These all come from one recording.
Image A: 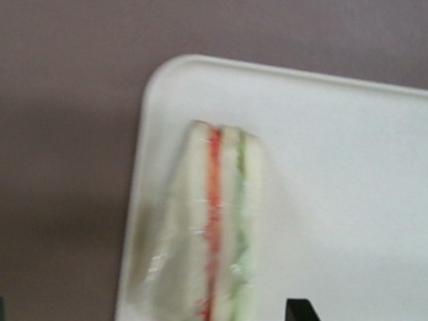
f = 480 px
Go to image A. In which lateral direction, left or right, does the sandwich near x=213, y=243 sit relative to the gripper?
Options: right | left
right
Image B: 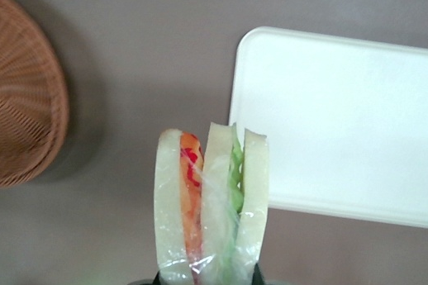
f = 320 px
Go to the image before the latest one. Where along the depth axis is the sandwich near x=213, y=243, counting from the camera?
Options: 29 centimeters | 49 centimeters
29 centimeters
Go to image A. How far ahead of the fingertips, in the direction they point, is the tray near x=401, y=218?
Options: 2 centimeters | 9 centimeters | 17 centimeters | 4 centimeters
17 centimeters
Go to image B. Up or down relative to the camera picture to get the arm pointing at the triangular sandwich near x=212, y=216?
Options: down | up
up
